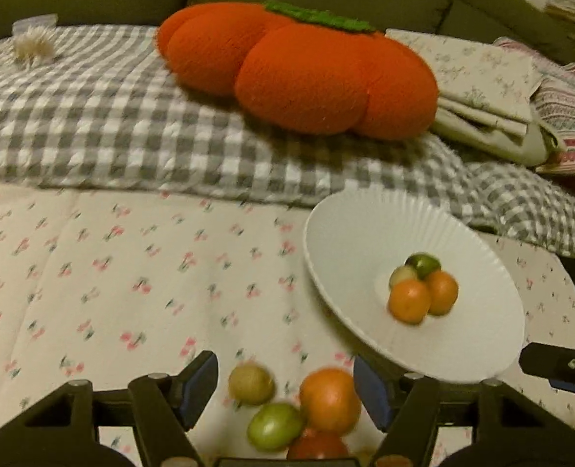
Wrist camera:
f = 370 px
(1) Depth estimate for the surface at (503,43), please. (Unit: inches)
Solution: 25.3
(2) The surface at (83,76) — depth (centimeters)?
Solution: 35.6
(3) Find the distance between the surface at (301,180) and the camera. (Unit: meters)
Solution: 0.357
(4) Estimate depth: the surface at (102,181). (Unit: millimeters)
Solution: 312
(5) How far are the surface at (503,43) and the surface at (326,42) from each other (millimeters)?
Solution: 598
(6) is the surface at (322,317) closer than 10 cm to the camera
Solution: no
